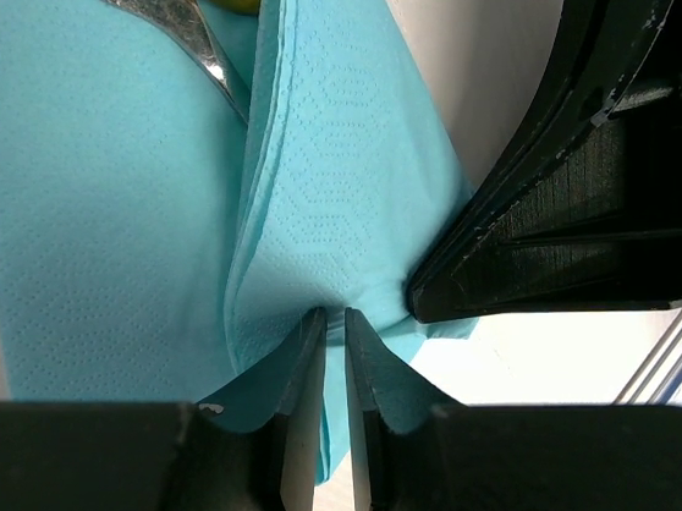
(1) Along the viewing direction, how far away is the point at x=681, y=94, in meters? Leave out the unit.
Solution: 0.128
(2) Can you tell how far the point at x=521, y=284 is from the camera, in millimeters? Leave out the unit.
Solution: 155
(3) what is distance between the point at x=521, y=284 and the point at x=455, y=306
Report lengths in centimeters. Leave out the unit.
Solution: 2.2
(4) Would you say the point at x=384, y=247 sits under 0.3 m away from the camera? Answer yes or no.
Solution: yes
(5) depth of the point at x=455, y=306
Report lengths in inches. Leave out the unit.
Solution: 6.4
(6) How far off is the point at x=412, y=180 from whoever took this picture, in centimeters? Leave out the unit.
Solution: 15.5
